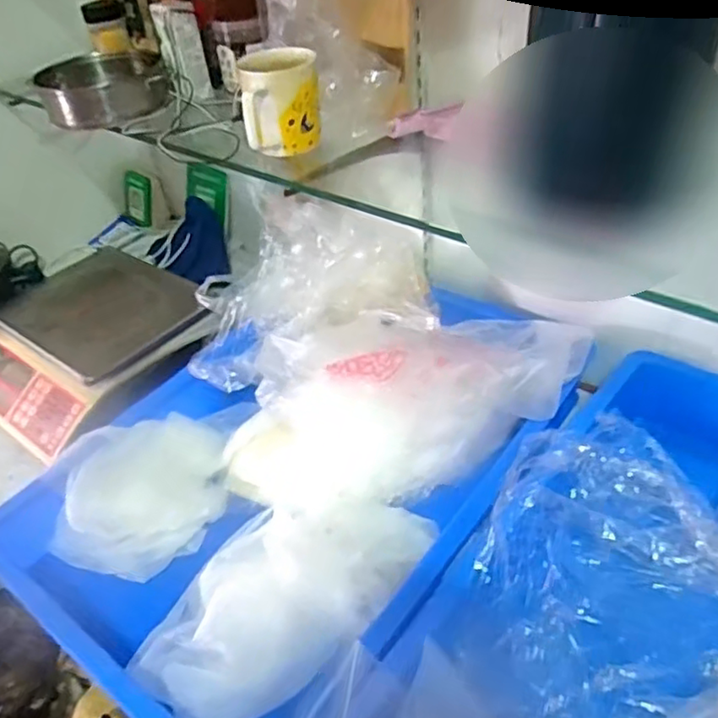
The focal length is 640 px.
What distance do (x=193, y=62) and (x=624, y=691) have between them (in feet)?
2.82

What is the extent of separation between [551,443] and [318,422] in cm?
24.5

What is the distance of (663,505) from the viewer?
0.62 m

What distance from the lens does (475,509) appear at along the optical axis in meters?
0.59

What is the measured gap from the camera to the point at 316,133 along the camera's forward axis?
71.3 cm

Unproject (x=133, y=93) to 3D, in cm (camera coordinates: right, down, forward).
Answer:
(-29.2, -34.5, 83.2)

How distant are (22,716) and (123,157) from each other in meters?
1.08

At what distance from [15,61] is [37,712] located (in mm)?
1185

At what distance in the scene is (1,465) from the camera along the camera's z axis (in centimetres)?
82.3

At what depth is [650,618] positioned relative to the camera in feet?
1.79

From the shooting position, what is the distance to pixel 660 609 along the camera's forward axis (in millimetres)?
555

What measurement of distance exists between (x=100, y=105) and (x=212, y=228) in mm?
296

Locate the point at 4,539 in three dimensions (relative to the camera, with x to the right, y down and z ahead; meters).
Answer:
(-0.360, 0.183, 0.651)

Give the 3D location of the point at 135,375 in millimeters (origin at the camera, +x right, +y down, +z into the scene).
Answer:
(-291, 21, 835)

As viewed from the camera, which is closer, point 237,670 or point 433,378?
point 237,670

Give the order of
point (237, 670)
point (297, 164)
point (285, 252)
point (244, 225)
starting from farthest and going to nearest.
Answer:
point (244, 225), point (285, 252), point (297, 164), point (237, 670)

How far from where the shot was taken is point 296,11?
2.276 feet

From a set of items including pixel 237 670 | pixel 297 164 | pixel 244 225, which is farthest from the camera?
pixel 244 225

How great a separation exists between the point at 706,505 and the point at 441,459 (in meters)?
0.25

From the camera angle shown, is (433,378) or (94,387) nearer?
(433,378)

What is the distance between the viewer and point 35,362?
866mm

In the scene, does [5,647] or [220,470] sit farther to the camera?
[5,647]

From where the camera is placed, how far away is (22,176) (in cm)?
124.2
